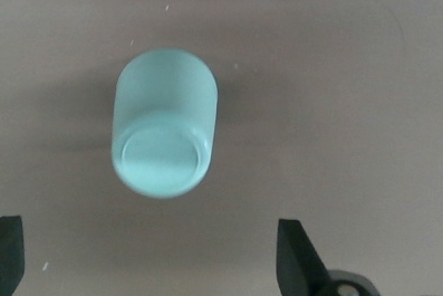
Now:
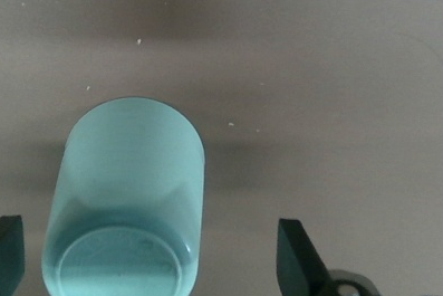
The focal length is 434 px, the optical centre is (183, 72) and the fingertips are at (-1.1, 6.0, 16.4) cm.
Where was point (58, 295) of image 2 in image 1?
[122, 170]
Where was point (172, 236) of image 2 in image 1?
[194, 133]
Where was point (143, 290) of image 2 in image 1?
[176, 169]
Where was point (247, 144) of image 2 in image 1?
[250, 83]
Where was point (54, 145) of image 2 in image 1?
[107, 86]
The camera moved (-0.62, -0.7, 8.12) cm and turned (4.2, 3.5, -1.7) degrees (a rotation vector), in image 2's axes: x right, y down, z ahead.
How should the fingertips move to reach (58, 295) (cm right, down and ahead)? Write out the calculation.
In image 1: (122, 170)
Lens distortion: small
With the camera's turn undone = (122, 170) rotated by (-4.2, -3.5, 1.7) degrees = (90, 203)
Disparity in y = 203 - 295 = -92 px
Pixels from centre = 203 - 72 = 131 px
Depth = (focal length * move down - pixels from centre * move ahead) / disparity = (434 * (-0.7) - 131 * 8.12) / (-92) = (-303.8 - 1063.72) / (-92) = -1367.52 / (-92) = 14.9 cm
Right of the camera = (x - centre x) * depth / focal length = (58 - 183) * 14.9 / 434 = -4.3 cm
Down from the camera = (y - centre y) * depth / focal length = (295 - 72) * 14.9 / 434 = 7.7 cm
Offset = (right, down, depth) - fingertips = (-4.3, 7.7, 14.9) - (-1.1, 6.0, 16.4) = (-3.2, 1.7, -1.5) cm
Would closing now pinch that exact spot? maybe
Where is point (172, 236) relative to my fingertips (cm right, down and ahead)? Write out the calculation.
In image 1: (194, 133)
Lens distortion: small
With the camera's turn undone = (194, 133) rotated by (-4.2, -3.5, 1.7) degrees = (165, 166)
Disparity in y = 166 - 236 = -70 px
Pixels from centre = 166 - 72 = 94 px
Depth = (focal length * move down - pixels from centre * move ahead) / disparity = (434 * (-0.7) - 94 * 8.12) / (-70) = (-303.8 - 763.28) / (-70) = -1067.08 / (-70) = 15.2 cm
Right of the camera = (x - centre x) * depth / focal length = (172 - 183) * 15.2 / 434 = -0.4 cm
Down from the camera = (y - centre y) * depth / focal length = (236 - 72) * 15.2 / 434 = 5.7 cm
Offset = (right, down, depth) - fingertips = (-0.4, 5.7, 15.2) - (-1.1, 6.0, 16.4) = (0.7, -0.3, -1.2) cm
Would closing now pinch that exact spot? yes
